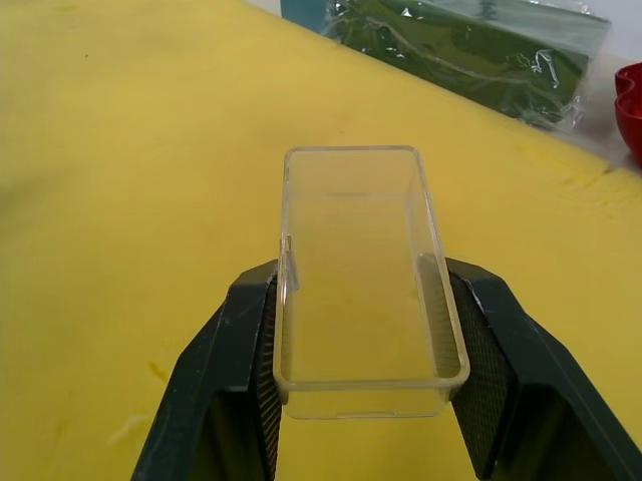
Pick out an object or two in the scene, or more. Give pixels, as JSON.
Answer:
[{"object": "clear cover", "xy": [362, 281]}]

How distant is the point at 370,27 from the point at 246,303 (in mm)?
350

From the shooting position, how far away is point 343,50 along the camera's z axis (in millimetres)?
356

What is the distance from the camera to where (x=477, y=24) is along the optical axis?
300mm

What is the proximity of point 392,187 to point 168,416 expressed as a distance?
89 millimetres

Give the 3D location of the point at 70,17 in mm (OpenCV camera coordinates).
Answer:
(-252, -224, 390)

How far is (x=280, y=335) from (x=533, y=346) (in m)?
0.043

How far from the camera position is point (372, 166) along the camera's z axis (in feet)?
0.388

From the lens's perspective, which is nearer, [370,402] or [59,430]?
[370,402]

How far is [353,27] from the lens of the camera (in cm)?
36.3

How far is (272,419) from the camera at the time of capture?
0.068 meters

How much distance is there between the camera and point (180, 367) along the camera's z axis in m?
0.062

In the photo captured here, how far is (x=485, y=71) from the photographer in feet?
0.998

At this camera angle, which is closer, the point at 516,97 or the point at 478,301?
the point at 478,301

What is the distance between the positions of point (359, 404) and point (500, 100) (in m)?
0.299

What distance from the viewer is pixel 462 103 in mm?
296

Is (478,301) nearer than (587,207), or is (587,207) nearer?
(478,301)

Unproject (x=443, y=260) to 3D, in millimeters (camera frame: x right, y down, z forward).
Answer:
(27, 5, 86)
